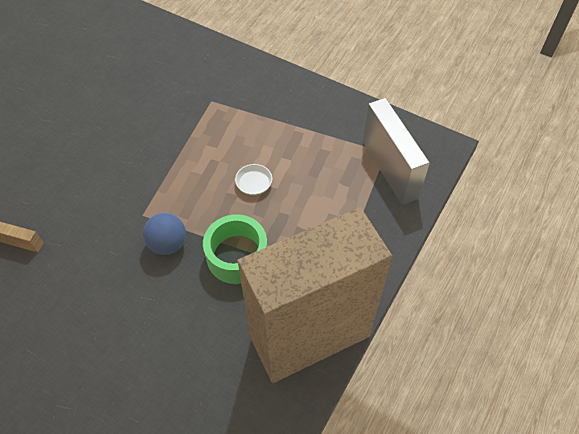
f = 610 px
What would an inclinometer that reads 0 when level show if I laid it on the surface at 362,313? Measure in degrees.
90
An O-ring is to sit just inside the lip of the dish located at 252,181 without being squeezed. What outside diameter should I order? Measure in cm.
6.0
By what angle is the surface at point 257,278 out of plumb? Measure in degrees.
90
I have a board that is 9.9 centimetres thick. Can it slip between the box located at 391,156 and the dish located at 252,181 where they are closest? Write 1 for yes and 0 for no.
1
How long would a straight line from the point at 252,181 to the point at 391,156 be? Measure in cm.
24.0
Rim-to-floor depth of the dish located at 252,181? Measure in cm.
1.2
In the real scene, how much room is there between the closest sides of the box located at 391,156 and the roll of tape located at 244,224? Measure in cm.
24.1
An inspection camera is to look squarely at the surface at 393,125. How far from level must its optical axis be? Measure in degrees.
90
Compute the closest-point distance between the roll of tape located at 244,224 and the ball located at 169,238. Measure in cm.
3.3
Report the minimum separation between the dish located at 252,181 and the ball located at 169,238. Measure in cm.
11.7
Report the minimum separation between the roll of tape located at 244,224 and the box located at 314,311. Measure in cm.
8.9
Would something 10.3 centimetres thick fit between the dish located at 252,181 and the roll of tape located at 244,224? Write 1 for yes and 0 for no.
0
